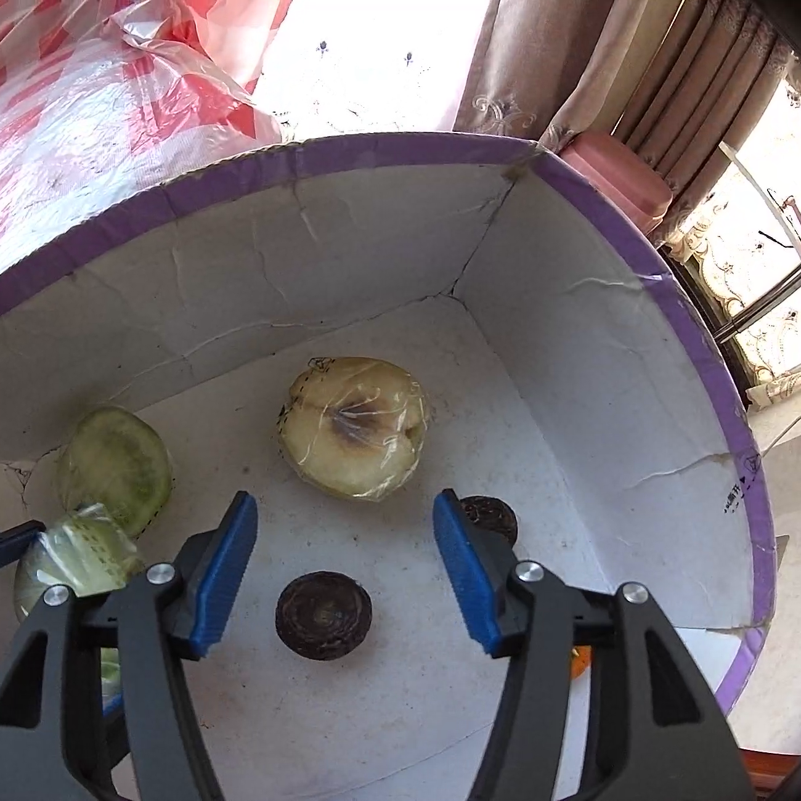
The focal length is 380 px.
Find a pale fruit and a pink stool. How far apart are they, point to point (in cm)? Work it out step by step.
Pale fruit: at (353, 424), depth ≈ 15.6 cm
Pink stool: at (599, 157), depth ≈ 57.6 cm
Offset in the image plane ≈ 80.6 cm
Depth offset = 57.6 - 15.6 = 42.0 cm
Distance = √(offset in the image plane² + depth offset²) = √(80.6² + 42.0²) = 90.9 cm
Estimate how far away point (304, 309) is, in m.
0.176
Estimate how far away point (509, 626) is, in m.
0.062
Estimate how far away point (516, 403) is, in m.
0.201
